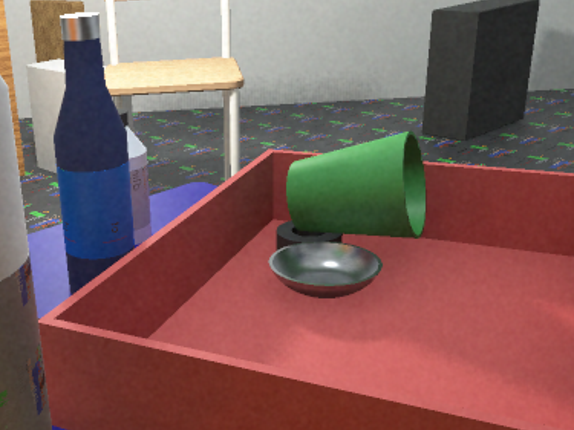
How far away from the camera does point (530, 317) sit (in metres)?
0.629

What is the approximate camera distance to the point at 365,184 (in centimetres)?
67.7

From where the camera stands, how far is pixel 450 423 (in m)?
0.381

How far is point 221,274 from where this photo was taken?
2.272 feet

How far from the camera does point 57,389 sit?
1.524ft

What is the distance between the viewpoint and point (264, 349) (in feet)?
1.874

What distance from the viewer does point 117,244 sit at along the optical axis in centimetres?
63.3

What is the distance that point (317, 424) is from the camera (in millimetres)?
407

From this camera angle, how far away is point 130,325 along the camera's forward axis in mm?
553
